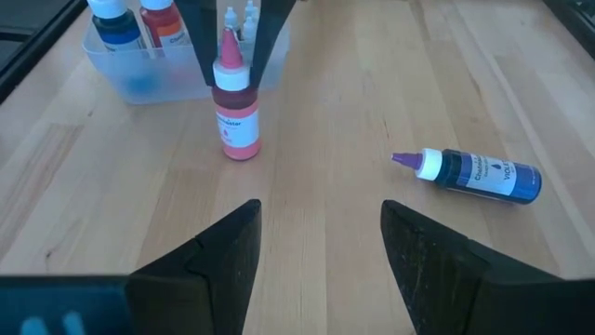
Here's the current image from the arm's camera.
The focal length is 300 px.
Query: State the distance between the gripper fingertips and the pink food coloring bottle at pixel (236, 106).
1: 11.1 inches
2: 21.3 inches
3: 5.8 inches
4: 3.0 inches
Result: 3
